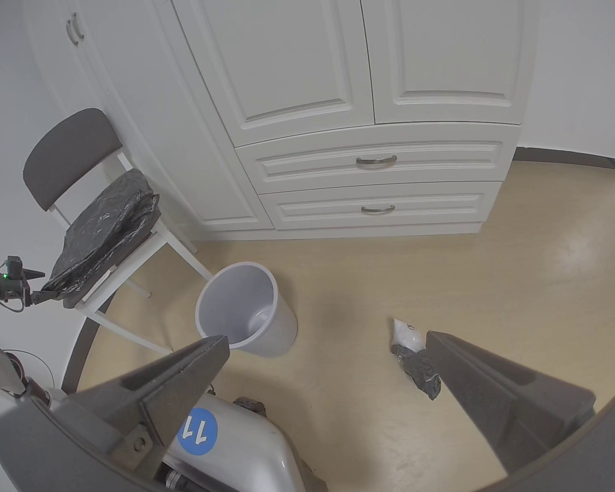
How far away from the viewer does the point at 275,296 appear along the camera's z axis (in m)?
0.48

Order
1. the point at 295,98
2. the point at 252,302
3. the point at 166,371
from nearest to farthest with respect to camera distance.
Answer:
the point at 166,371 → the point at 295,98 → the point at 252,302

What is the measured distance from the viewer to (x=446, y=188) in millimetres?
552

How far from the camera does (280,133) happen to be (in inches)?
20.57

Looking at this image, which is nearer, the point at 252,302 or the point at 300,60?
the point at 300,60

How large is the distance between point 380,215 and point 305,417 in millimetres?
661

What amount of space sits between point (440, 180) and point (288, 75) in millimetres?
498

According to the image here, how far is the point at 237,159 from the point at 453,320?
82.3 centimetres

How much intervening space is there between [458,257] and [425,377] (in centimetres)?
45.1

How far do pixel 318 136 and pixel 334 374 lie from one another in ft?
2.14

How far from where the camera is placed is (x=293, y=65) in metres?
0.38

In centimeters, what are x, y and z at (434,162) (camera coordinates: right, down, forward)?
(34.6, -22.4, 49.7)

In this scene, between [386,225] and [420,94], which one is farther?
[386,225]

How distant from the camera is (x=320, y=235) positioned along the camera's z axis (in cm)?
84.8

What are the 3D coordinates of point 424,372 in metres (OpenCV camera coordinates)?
(0.261, 0.292, 0.408)

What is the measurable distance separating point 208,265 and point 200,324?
505 millimetres

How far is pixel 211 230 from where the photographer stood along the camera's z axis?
956mm

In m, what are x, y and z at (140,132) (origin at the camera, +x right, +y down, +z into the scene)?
(-0.578, -0.374, 0.564)

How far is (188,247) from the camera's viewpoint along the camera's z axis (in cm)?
103.6

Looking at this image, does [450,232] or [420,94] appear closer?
[420,94]

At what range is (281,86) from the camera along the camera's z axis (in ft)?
1.39

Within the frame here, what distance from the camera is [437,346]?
80mm

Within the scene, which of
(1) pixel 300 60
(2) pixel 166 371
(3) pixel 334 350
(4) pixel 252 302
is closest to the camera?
(2) pixel 166 371
